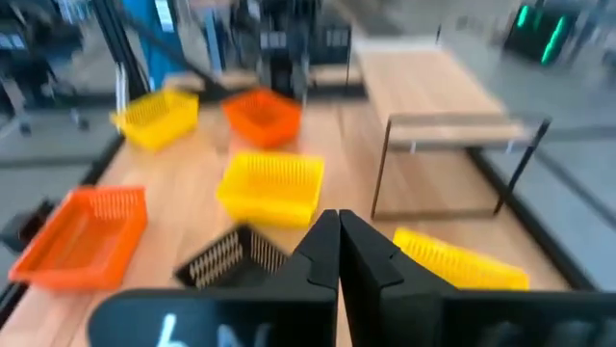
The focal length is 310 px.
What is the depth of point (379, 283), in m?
0.060
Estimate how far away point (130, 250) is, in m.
0.438
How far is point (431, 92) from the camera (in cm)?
52.2
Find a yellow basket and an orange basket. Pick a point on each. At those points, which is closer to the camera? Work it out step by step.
Yellow basket: pixel (272, 181), depth ~ 55.6 cm
Orange basket: pixel (75, 256), depth ~ 44.4 cm
Depths: 44.4 < 55.6
Closer to the camera: orange basket
